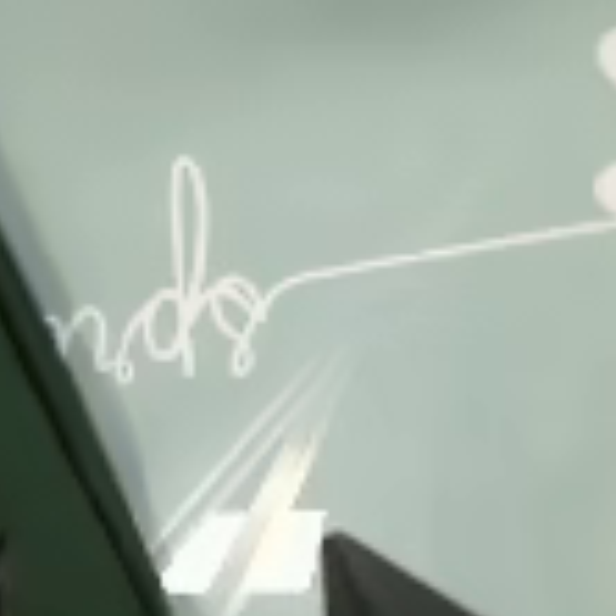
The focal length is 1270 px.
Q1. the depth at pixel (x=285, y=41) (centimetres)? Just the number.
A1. 22.7

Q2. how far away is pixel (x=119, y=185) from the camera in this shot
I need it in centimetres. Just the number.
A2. 25.6

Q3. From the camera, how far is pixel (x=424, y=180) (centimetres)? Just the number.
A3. 23.1

